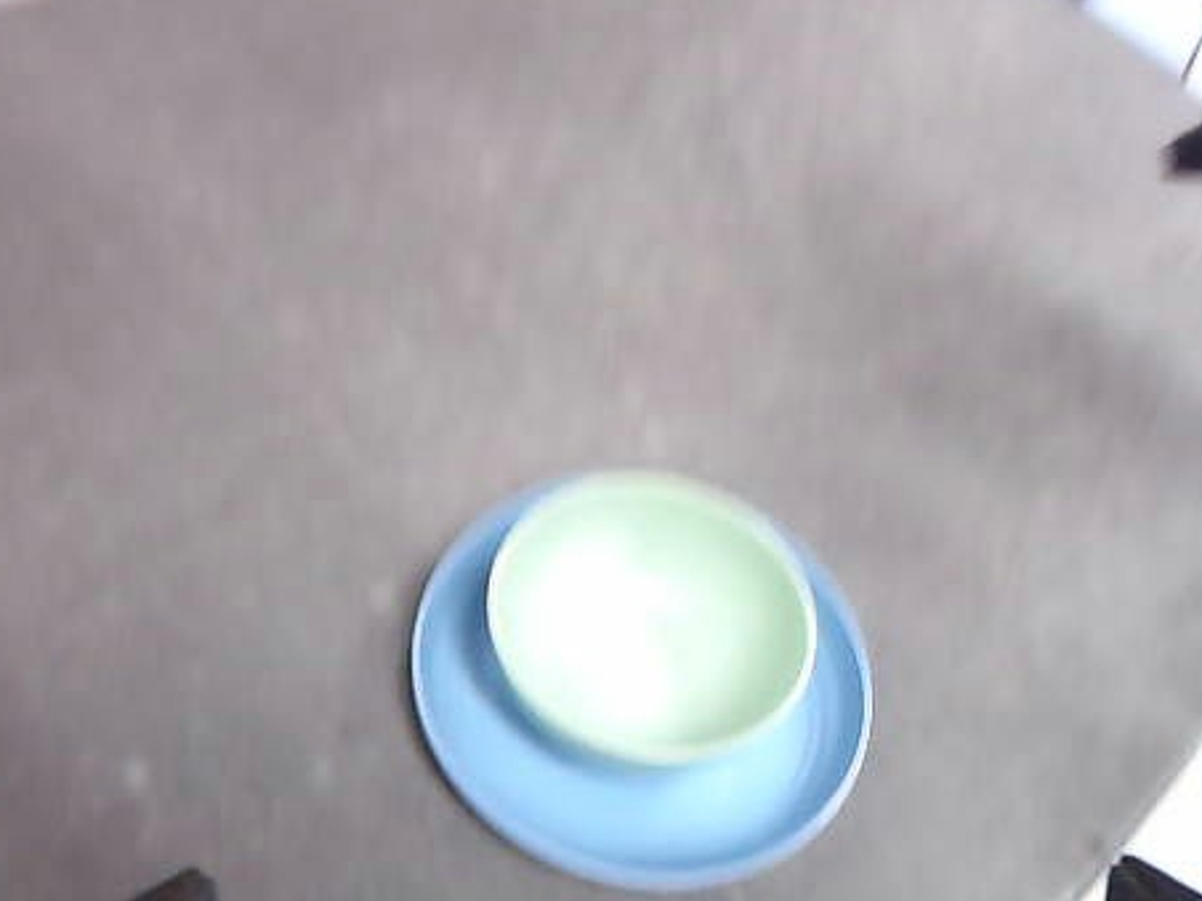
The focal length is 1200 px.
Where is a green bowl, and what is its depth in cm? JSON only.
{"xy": [650, 599], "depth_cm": 55.6}
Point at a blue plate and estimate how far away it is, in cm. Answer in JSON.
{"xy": [714, 819], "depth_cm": 50.3}
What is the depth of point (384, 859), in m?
0.472
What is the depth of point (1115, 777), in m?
0.563
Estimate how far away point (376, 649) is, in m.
0.526
